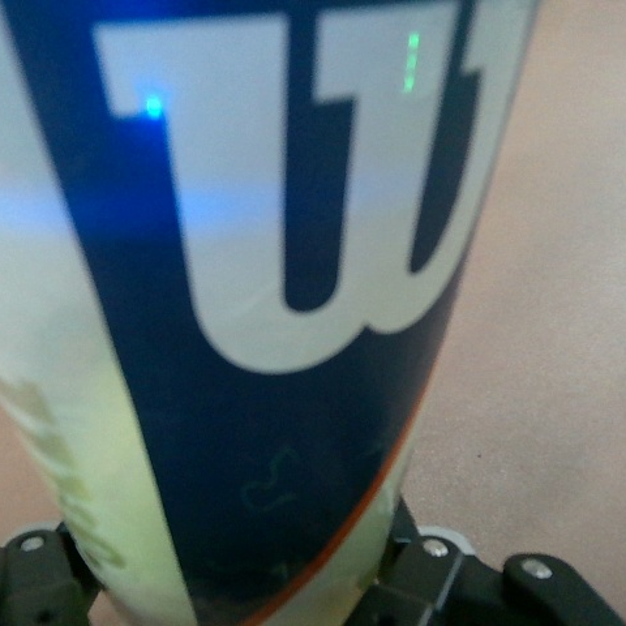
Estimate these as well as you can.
Prompt: If the end effector should aim straight at the can located at column 278, row 260, what in-plane move is needed? Roughly is fine.
Response: Right: 1 centimetre and up: 8 centimetres.

Prompt: Checking: how far is the can located at column 278, row 260 from my camera right now? Roughly is fine.
Response: Around 6 centimetres.

